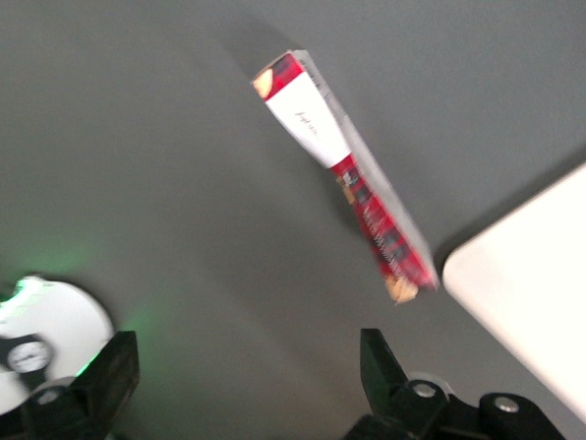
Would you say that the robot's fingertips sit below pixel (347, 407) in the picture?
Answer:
No.
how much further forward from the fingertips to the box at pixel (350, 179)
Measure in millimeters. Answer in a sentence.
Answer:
Only counting the approach direction, the box at pixel (350, 179) is forward of the fingertip plane by 167 mm.
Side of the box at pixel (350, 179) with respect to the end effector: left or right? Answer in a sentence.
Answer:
Horizontally, the box at pixel (350, 179) is offset from the gripper to the right.
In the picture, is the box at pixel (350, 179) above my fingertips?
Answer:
Yes.
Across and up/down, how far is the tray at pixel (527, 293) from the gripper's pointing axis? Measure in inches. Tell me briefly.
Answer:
Go 11.0 in right and 3.0 in down.
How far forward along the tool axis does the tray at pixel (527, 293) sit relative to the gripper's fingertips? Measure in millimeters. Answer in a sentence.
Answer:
The tray at pixel (527, 293) lies ahead of the gripper tips, along the gripper axis, by 225 mm.
